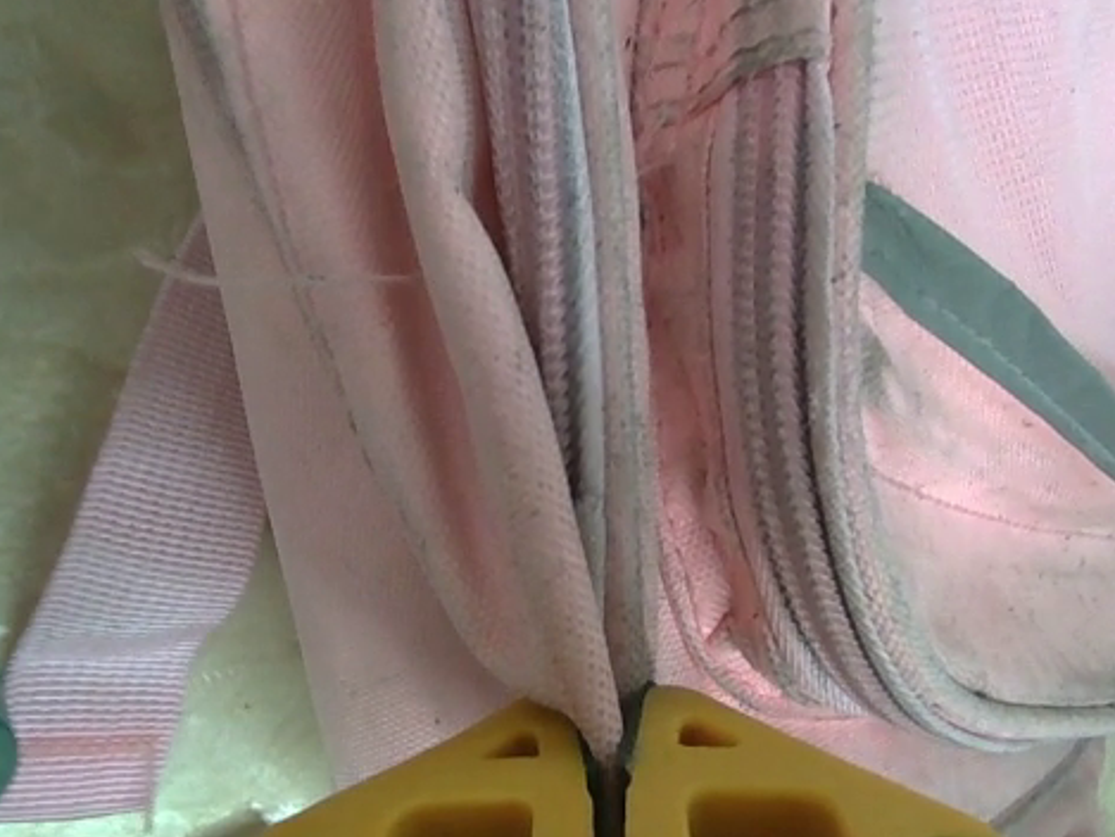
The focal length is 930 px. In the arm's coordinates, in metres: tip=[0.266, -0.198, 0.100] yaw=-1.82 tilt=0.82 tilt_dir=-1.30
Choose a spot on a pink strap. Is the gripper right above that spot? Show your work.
Pink strap: at (120, 595)
Where the gripper would land: (346, 611)
Error right in the image ≈ -0.022 m
Error up in the image ≈ 0.001 m
Image right, in the arm's axes = (cos(yaw), sin(yaw)) = (cos(-1.82), sin(-1.82)) = (-0.247, -0.969)
Image up, in the arm's axes = (-sin(yaw), cos(yaw)) = (0.969, -0.247)
Move = error right * image right + error up * image up = -0.022 * (-0.247, -0.969) + 0.001 * (0.969, -0.247) = (0.006, 0.021) m
New position = tip + move = (0.266, -0.198) + (0.006, 0.021) = (0.272, -0.177) m
Distance to move = sqrt(0.006^2 + 0.021^2) = 0.022 m
Lined up (within 0.02 m)? 0.022 >= 0.02, so no
